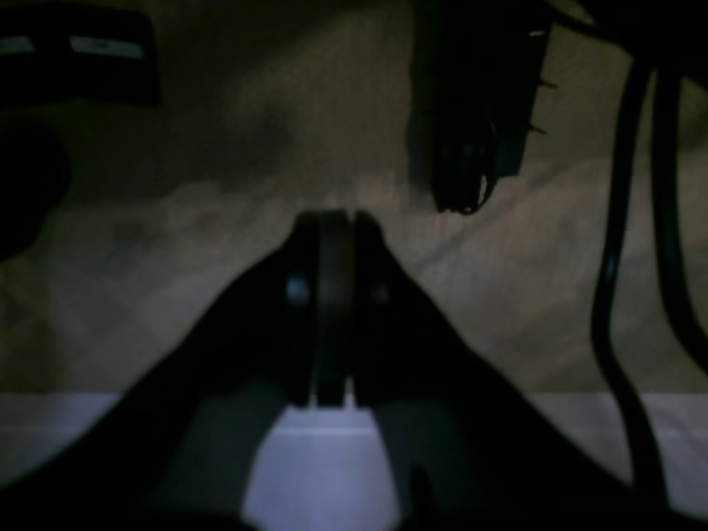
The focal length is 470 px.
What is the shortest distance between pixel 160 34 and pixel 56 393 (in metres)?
0.94

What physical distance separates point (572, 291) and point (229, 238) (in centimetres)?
63.8

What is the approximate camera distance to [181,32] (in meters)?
0.59

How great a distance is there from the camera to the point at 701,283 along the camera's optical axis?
0.95 meters

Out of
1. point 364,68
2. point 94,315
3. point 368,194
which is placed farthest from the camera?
point 94,315

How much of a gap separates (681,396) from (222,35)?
1307 mm

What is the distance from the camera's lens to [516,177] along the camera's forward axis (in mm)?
736

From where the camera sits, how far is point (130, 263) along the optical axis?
33.22 inches

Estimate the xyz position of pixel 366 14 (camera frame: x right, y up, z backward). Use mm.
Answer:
(14, 312, -583)

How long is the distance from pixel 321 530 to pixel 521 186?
80.1cm

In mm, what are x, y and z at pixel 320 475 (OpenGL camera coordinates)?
(-77, -469, -1027)

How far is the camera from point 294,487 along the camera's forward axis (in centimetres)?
101.1

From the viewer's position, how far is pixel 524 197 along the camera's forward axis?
762 mm

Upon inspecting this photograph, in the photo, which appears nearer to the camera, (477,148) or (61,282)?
(477,148)

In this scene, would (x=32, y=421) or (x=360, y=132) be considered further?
(x=32, y=421)

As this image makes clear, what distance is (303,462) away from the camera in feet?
3.40

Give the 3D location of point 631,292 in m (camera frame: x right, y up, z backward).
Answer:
(0.545, -0.053, -0.950)

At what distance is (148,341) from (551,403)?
0.92 metres

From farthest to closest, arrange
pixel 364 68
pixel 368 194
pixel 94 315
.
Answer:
pixel 94 315, pixel 368 194, pixel 364 68

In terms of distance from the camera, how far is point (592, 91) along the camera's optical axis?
0.65 metres

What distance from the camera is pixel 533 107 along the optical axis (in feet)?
2.04

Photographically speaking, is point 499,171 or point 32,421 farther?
point 32,421

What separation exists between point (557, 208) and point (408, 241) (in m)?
0.24
